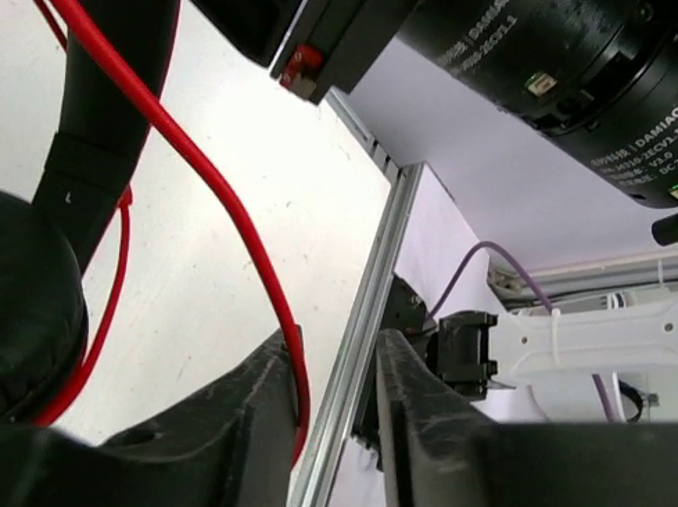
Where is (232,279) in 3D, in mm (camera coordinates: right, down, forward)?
(-91, 22, 470)

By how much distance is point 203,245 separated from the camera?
452 millimetres

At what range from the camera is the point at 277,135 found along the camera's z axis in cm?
54.5

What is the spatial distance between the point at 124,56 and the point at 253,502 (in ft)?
0.480

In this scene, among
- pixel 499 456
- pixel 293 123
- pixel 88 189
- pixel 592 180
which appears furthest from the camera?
pixel 592 180

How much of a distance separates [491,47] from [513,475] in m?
0.133

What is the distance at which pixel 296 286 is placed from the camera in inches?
20.86

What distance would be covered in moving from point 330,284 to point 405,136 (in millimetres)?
260

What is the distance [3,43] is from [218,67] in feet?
0.592

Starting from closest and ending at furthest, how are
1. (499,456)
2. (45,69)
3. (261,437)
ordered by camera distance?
(499,456), (261,437), (45,69)

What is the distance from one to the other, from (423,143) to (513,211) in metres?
0.182

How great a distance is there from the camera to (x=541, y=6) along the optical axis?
0.133 meters

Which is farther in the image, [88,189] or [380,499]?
[380,499]

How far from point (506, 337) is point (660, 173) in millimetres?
371

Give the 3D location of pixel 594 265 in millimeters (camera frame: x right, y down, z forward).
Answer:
(395, 19, 826)

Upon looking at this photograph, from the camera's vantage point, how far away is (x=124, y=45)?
0.572ft

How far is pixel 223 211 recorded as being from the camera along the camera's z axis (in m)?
0.475

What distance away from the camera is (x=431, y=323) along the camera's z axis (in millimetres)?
674

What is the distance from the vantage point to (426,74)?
2.091ft

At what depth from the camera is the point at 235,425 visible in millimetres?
81

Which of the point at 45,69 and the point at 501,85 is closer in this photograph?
the point at 501,85

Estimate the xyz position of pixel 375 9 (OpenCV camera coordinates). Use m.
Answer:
(0.009, -0.061, 0.138)

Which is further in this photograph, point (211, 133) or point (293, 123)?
point (293, 123)
